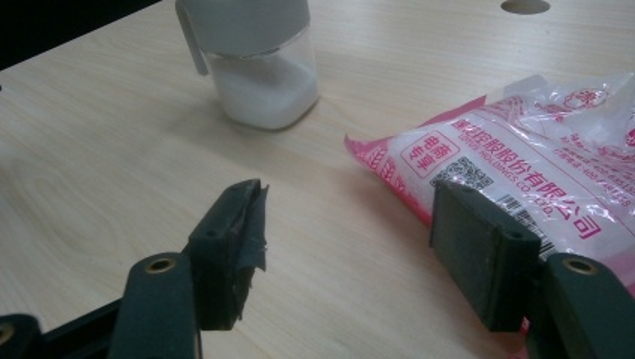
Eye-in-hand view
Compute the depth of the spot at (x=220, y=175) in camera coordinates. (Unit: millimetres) Roughly 241 mm.
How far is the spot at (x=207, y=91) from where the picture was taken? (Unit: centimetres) Roughly 32.9 cm.
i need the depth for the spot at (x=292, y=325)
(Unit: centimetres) Roughly 16.0 cm.
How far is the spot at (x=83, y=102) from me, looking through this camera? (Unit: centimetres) Roughly 35.1 cm.
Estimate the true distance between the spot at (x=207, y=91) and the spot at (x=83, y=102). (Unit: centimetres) Roughly 14.4 cm.
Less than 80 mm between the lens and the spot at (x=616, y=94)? No.
